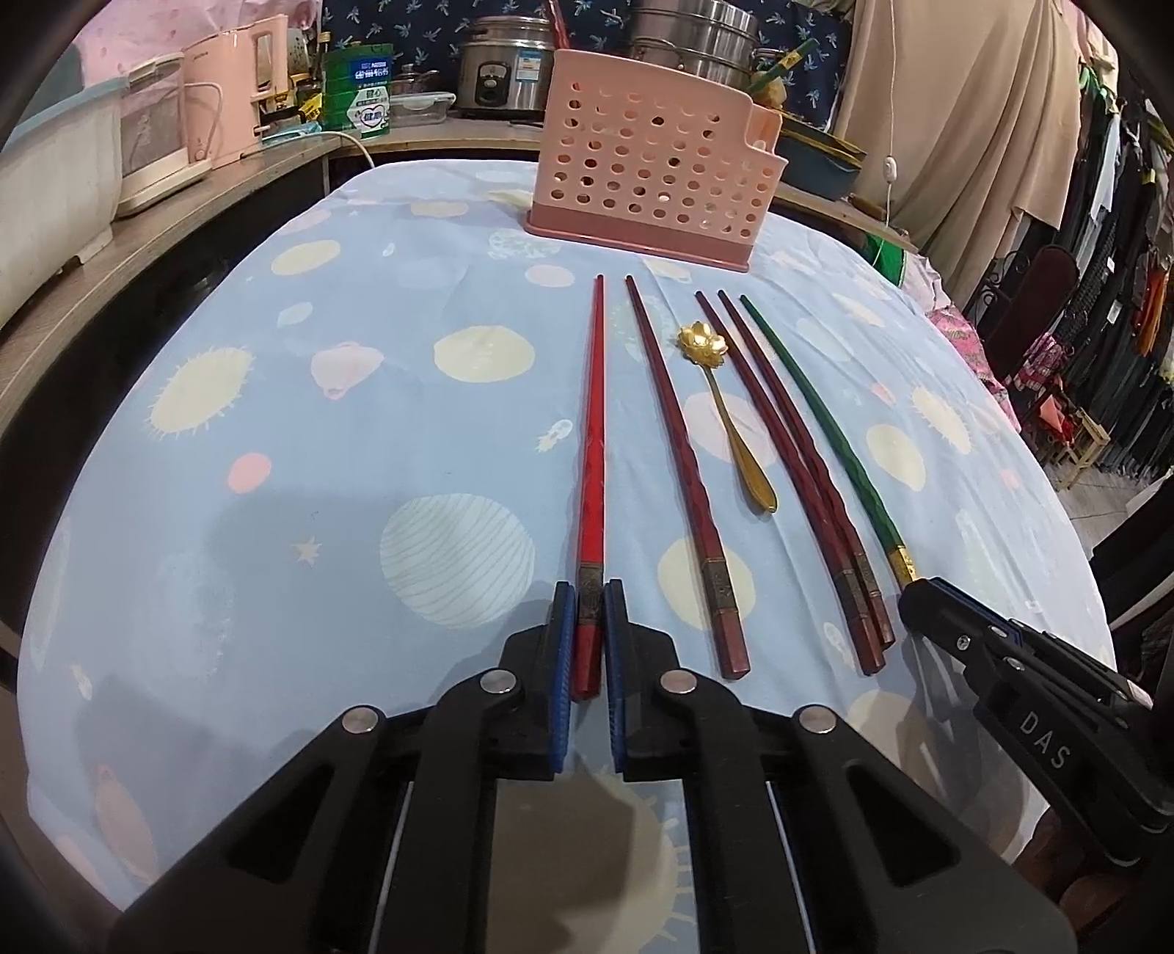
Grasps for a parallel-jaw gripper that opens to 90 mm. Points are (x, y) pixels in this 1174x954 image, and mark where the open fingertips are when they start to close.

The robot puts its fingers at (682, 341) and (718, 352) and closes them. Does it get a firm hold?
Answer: No

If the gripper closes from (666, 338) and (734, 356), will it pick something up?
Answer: Yes

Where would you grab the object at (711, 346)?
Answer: [[663, 335], [737, 357]]

